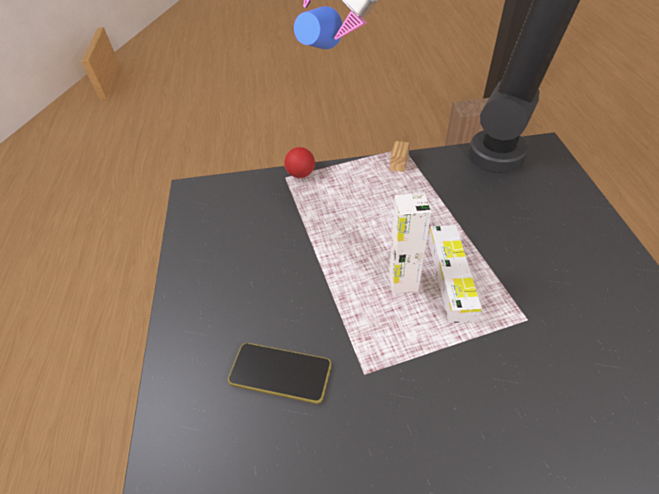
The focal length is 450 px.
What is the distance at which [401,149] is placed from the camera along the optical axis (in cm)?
95.8

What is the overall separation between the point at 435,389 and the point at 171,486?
1.251ft

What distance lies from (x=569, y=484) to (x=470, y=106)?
1875 mm

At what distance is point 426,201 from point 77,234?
1947 millimetres

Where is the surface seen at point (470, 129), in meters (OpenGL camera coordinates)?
(0.673, 0.559, -2.147)

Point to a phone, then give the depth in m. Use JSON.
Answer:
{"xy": [281, 373], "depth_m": 0.675}

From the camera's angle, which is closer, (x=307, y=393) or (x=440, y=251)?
(x=307, y=393)

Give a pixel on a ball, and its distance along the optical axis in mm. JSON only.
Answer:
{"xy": [299, 162], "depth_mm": 927}

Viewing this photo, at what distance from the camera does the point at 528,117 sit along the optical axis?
851mm

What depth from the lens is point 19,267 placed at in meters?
1.969

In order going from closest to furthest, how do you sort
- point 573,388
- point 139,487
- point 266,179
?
point 139,487 → point 573,388 → point 266,179

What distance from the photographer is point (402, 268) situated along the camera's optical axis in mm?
716

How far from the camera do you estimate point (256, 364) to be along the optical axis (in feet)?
2.254

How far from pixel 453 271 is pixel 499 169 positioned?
32.3cm

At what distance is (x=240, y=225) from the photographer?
894mm

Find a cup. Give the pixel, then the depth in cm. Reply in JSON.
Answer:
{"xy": [318, 27], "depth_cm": 94.0}

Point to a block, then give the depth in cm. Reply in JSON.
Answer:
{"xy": [399, 156], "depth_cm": 94.4}

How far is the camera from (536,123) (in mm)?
2449

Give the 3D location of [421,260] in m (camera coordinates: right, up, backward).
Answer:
(0.144, -0.021, -0.704)

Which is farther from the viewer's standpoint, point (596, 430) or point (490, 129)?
point (490, 129)

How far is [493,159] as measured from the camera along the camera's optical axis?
0.932 m
